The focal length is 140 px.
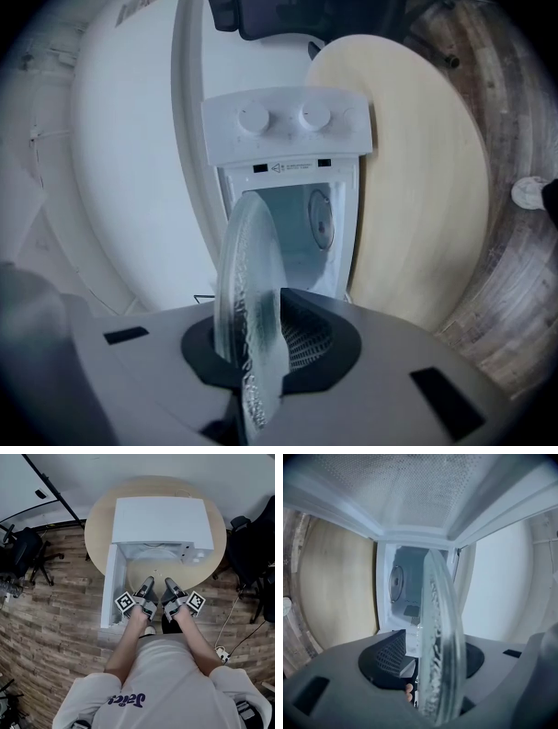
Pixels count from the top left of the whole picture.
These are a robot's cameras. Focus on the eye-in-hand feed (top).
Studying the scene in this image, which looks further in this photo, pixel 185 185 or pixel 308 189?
pixel 185 185

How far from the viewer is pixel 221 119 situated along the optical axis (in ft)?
0.498

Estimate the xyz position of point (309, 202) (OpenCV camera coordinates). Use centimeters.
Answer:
(10.6, -7.2, 46.0)

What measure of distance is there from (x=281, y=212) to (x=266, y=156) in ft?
1.107

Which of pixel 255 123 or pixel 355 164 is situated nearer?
pixel 255 123

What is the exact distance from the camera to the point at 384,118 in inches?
5.80

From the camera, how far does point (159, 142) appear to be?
667 millimetres

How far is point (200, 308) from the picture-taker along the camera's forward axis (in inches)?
2.74

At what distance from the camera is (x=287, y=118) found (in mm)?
158

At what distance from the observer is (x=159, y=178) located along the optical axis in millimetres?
769

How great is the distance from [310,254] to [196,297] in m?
1.196

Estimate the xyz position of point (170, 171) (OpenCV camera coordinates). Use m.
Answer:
(-0.724, -0.347, 0.760)

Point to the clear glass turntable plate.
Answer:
[245,295]

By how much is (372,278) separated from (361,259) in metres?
0.048

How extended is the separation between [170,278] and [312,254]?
1.507 m

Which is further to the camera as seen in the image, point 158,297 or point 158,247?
point 158,297

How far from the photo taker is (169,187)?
803 millimetres

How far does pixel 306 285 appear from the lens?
39.2cm
